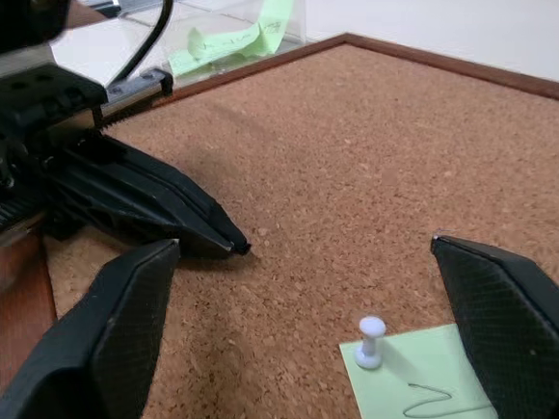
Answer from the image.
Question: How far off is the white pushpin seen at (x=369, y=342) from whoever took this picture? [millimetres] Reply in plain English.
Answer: The depth is 103 millimetres.

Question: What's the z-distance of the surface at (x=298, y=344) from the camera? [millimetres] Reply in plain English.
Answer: Close to 113 millimetres.

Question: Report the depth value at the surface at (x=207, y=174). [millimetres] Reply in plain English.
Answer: Roughly 190 millimetres from the viewpoint.

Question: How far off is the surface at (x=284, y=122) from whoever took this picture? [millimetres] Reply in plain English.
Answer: Maybe 226 millimetres.

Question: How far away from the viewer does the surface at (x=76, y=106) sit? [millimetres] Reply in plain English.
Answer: I'd say 135 millimetres.

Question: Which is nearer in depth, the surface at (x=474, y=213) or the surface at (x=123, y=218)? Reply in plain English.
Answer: The nearer one is the surface at (x=123, y=218).

